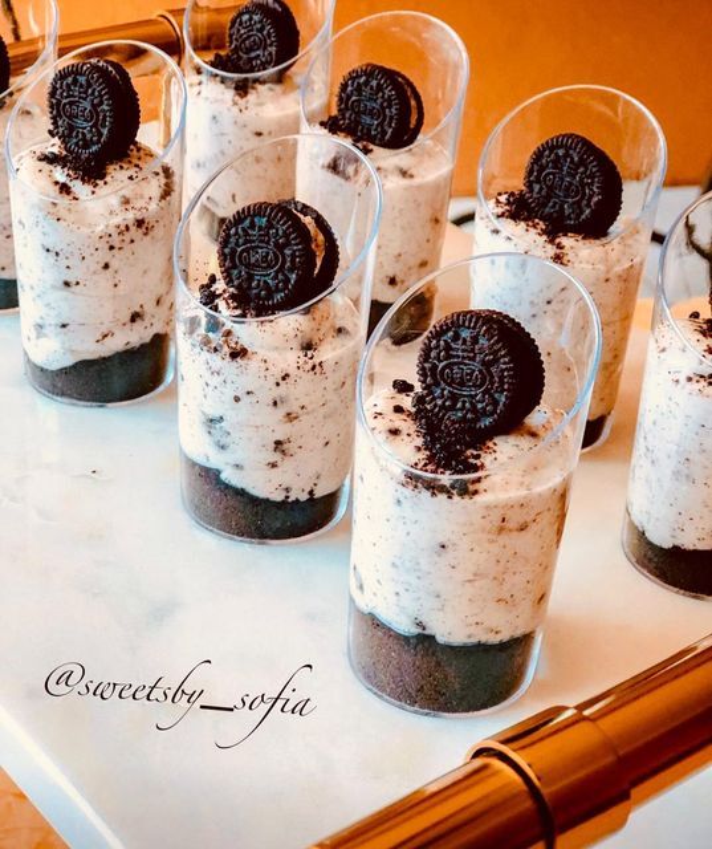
Work out how far the oreo cookie at column 475, row 380 is from the clear plastic dessert cup at column 460, row 524. -> 30 millimeters
I'd like the distance from the camera to the oreo cookie at column 475, row 380. -> 426 millimeters
Compared with point column 118, row 279, is the clear plastic dessert cup at column 460, row 524 closer to the camera? (yes/no) -> yes
Judge whether point column 523, row 297 lies more than 400 millimeters away from the camera. (yes/no) -> yes
How far away from the viewer does point column 451, row 49 sit? -> 586 millimeters
please estimate depth for point column 1, row 719 -> 447 millimeters
